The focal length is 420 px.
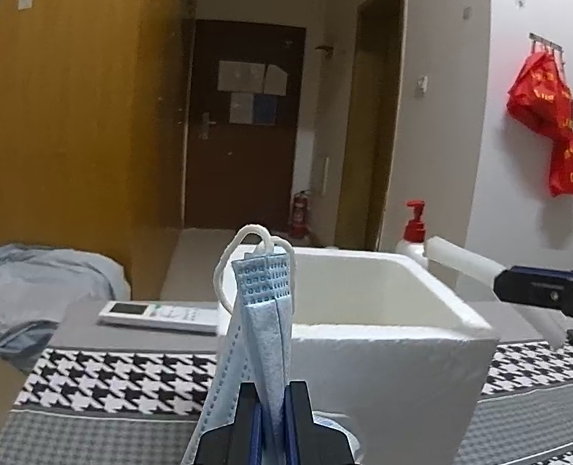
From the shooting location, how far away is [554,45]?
4.583 feet

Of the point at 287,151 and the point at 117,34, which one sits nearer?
the point at 117,34

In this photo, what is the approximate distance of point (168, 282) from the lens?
267.1cm

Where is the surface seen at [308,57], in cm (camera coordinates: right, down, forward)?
(22.6, -172.5, 382.4)

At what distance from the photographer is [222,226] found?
13.493 feet

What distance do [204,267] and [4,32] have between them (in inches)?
85.27

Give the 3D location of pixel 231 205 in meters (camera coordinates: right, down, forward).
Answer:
(-0.535, -0.273, 4.077)

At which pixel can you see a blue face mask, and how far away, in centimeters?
[262, 322], 10.8 centimeters

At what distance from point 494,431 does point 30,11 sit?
1.739 m

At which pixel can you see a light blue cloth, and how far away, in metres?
[23,297], 1.071 metres

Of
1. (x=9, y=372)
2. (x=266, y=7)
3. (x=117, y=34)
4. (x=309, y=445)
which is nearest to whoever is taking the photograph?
(x=309, y=445)

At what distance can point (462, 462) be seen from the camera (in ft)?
1.062

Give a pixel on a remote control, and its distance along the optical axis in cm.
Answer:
(158, 315), 54.5 cm

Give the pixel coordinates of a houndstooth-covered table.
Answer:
(106,377)

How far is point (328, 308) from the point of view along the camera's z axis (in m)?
0.382

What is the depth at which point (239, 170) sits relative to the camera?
4.005 meters

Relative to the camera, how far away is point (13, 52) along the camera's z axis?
3.891 ft

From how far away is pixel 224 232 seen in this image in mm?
3993

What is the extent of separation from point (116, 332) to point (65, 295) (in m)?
0.746

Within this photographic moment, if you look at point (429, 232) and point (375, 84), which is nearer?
point (429, 232)

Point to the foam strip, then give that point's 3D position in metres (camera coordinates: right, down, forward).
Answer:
[461,255], at (0.107, 0.012, 0.238)

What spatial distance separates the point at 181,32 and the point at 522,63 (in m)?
2.158
